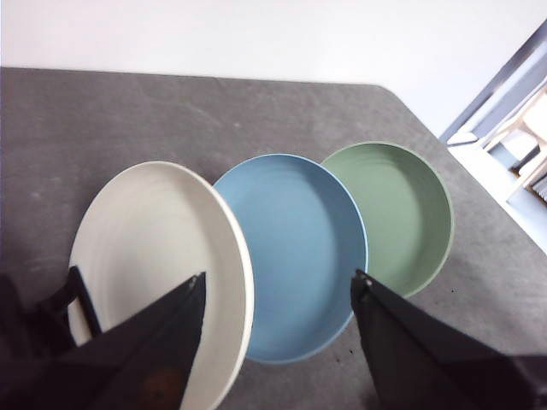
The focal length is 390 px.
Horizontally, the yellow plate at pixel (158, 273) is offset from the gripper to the left.
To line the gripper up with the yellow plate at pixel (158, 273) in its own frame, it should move 10.5 cm to the left and 10.1 cm down.
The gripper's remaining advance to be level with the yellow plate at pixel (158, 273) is 17.9 cm.
